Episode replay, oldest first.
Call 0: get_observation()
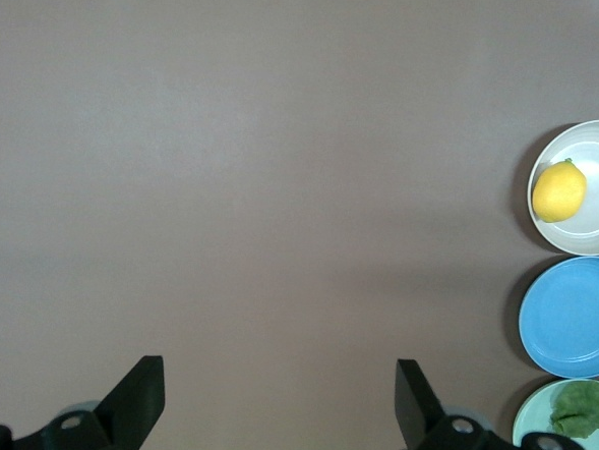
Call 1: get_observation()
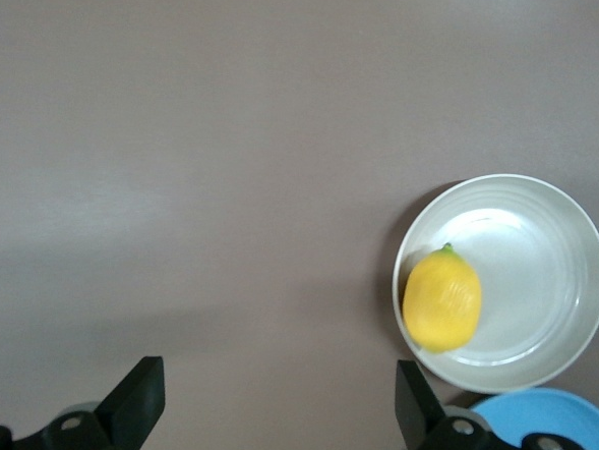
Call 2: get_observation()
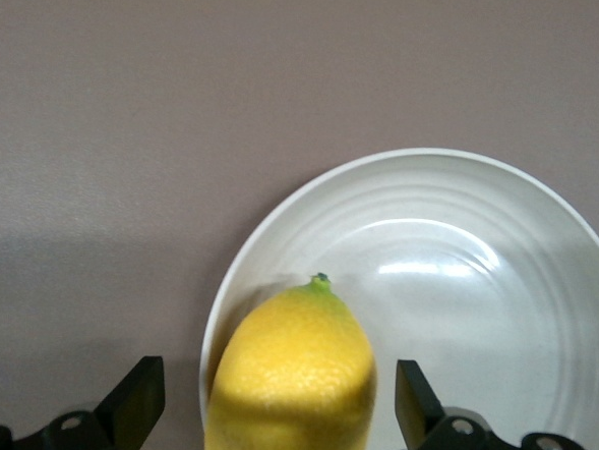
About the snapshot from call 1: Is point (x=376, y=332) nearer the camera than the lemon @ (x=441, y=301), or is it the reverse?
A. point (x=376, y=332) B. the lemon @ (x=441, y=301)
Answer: B
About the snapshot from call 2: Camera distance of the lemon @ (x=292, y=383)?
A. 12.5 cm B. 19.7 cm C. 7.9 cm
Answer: A
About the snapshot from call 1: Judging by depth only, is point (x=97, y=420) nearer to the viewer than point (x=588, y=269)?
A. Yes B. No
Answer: A
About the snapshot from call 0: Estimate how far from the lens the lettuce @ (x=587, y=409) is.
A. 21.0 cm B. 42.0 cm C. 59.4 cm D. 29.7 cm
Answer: C
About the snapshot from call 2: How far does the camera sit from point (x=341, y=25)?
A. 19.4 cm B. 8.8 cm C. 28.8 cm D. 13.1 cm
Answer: A
